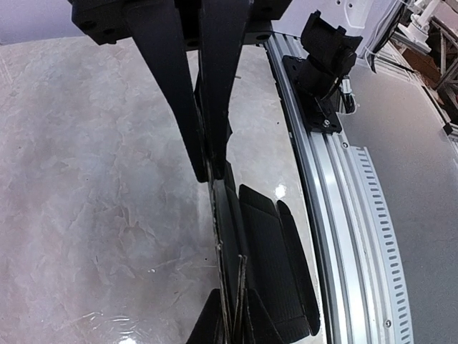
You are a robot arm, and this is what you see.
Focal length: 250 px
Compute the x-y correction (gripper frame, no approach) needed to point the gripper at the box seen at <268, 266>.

3.6 centimeters right; 9.1 centimeters down

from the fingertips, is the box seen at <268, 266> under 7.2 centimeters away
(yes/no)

No

